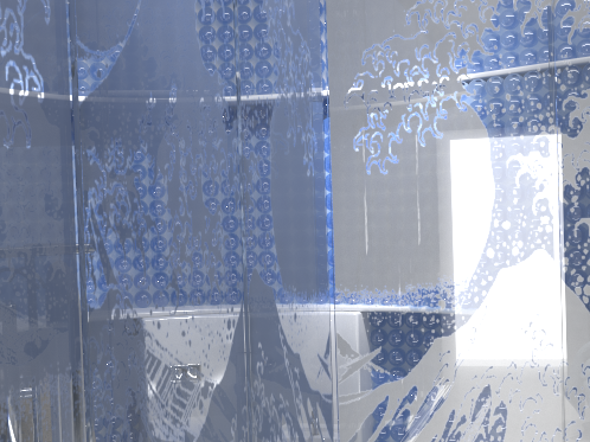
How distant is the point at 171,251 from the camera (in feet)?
8.88

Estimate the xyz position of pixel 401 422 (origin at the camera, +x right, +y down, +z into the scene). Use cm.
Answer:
(42, 80, 416)

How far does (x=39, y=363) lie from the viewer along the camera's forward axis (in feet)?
6.80

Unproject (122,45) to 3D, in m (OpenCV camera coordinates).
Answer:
(-0.40, -0.41, 2.46)

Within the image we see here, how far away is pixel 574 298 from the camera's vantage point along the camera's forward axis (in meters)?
4.01

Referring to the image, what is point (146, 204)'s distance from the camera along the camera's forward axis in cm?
256

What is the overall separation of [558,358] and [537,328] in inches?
5.4

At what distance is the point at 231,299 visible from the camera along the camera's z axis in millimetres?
3165

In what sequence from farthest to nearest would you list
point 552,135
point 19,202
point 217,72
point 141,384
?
point 552,135 → point 217,72 → point 141,384 → point 19,202

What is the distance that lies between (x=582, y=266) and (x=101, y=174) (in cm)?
228

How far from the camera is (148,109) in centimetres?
260

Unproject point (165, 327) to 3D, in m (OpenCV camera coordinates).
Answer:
(-0.33, 0.27, 2.65)

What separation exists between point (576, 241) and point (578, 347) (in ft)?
1.33

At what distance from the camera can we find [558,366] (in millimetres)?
4004

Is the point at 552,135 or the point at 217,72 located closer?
the point at 217,72

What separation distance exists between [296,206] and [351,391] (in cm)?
86

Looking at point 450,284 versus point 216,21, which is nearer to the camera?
point 216,21

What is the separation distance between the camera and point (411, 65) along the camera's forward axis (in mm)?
4135

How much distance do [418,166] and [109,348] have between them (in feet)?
6.81

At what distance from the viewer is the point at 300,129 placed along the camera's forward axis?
3.93 m

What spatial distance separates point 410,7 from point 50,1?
2.21 meters

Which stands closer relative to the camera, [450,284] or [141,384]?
[141,384]

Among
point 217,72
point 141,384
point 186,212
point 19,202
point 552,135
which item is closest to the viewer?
point 19,202
